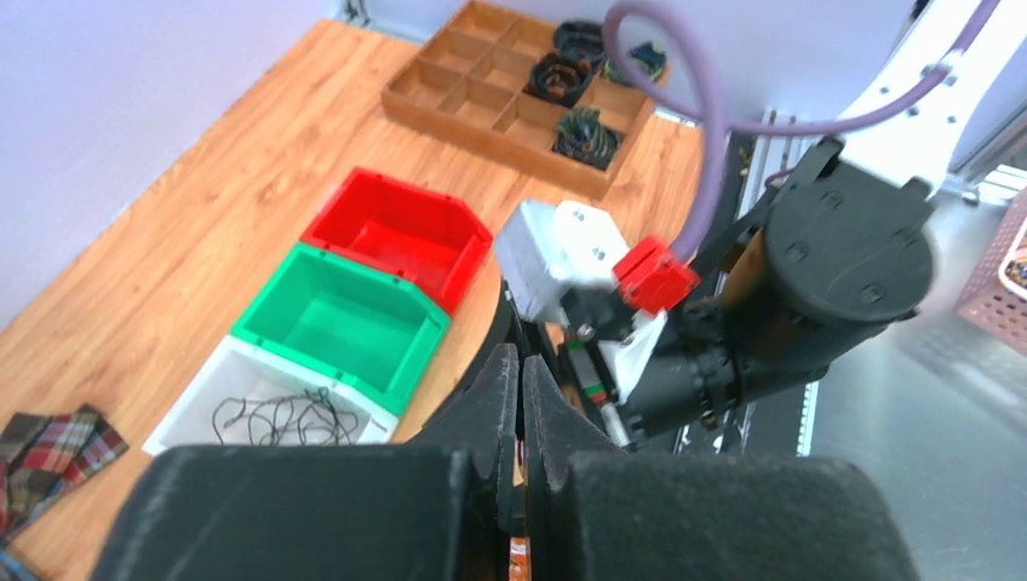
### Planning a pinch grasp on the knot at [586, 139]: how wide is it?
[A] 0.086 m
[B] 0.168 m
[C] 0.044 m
[A]

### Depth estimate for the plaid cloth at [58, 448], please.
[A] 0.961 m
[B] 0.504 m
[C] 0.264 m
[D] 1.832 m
[B]

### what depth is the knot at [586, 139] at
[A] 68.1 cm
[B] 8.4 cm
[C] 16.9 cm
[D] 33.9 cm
[A]

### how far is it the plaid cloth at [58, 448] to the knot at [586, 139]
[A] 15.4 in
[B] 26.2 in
[B]

